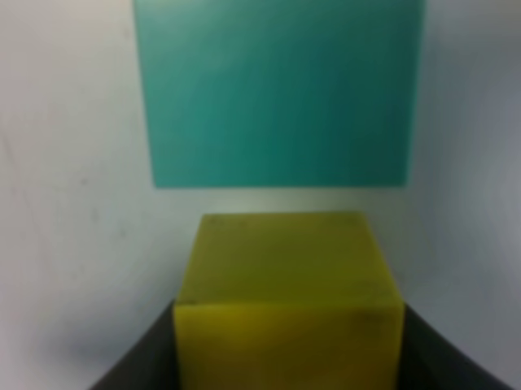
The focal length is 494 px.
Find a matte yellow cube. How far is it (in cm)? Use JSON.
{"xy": [289, 302], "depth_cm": 9.3}
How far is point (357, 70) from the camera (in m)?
0.108
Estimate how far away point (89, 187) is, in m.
0.118
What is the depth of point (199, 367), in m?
0.097
